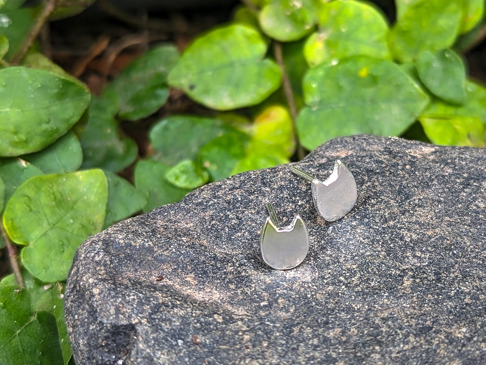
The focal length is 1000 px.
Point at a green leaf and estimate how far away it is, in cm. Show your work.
Pixel: (357, 98)
Endpoints: (301, 111), (421, 91)
Size in the image = sqrt((421 - 301)**2 + (111 - 91)**2) = 122 px
Physical size ~ 2.2 cm
Distance from the camera = focal length * physical size / size in the image = 1000 * 2.2 / 122 = 18.0 cm
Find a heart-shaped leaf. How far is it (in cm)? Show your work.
Pixel: (55, 219)
Endpoints: (24, 264), (91, 169)
Size in the image = sqrt((91 - 24)**2 + (264 - 169)**2) = 116 px
Physical size ~ 1.9 cm
Distance from the camera = focal length * physical size / size in the image = 1000 * 1.9 / 116 = 16.4 cm
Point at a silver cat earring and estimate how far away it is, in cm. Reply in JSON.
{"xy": [284, 242], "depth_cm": 14.2}
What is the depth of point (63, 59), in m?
0.24
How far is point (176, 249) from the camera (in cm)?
14.5
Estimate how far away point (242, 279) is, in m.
0.14
